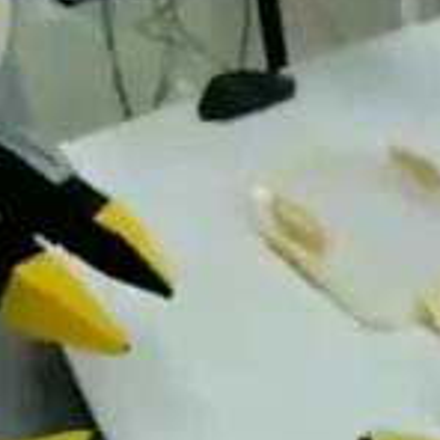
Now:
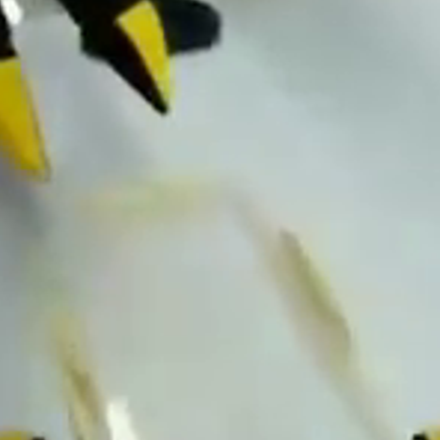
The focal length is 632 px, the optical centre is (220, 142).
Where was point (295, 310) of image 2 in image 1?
[411, 202]
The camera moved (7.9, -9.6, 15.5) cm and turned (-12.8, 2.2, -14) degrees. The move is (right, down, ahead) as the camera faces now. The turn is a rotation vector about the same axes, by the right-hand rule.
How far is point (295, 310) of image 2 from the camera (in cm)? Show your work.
Match in image 1: (411, 202)
Lens distortion: too large to triangulate
Estimated depth ≈ 26.6 cm
